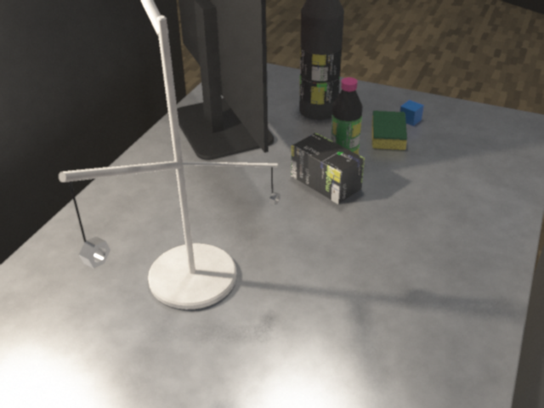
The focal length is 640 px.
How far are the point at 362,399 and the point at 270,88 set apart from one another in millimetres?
875

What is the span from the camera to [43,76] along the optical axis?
1.270m

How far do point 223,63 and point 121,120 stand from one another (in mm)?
419

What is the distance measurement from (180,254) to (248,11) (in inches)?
16.26

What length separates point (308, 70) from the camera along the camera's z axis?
53.22 inches

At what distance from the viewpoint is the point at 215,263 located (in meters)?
1.041

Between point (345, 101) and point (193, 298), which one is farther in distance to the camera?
point (345, 101)

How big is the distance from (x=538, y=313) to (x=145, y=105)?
3.440ft

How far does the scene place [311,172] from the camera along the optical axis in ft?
3.929

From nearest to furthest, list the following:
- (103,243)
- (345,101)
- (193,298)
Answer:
(103,243), (193,298), (345,101)

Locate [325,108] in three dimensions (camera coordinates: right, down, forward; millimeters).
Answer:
(118, -209, 1401)

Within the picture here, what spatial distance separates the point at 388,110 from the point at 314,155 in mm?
346

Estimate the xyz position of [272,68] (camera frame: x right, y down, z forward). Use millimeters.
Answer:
(1, -342, 1617)

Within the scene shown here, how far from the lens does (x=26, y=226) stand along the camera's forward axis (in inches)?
52.43

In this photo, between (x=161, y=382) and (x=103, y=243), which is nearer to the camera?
(x=103, y=243)

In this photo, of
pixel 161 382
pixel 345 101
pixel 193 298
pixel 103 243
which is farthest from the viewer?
pixel 345 101

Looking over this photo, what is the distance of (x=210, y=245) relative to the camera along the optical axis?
3.601 feet

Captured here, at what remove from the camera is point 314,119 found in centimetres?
141.8

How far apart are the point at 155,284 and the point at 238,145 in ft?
1.365

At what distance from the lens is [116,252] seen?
1.087 m

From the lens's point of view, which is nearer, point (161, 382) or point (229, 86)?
point (161, 382)

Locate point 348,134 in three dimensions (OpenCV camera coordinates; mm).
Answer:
(148, -133, 1231)

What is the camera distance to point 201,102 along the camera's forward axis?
1465 mm
